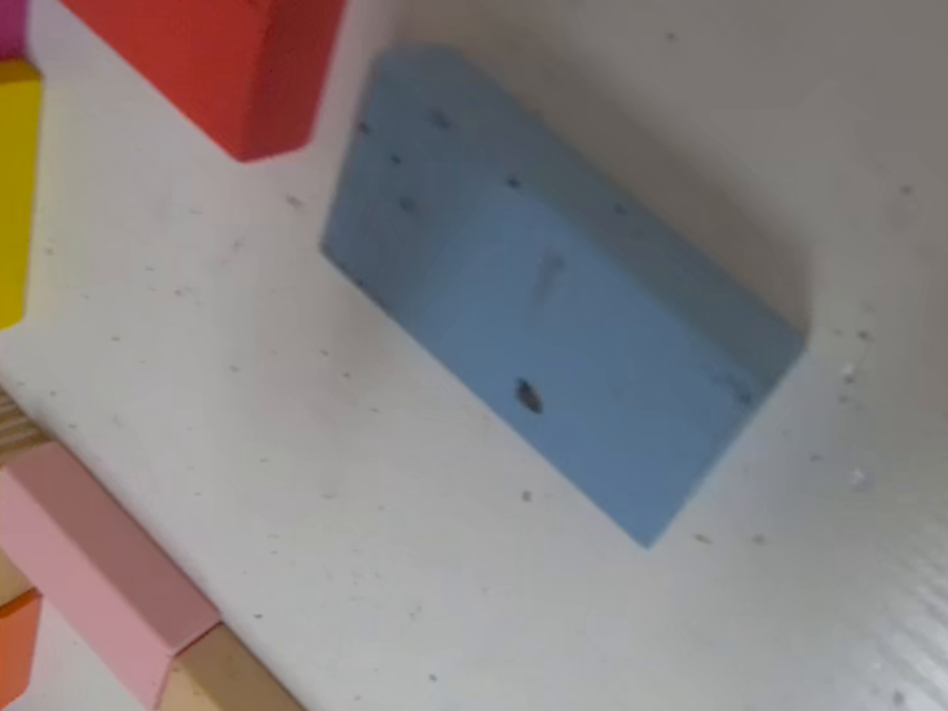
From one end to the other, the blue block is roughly 6.0 cm.
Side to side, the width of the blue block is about 3.1 cm.
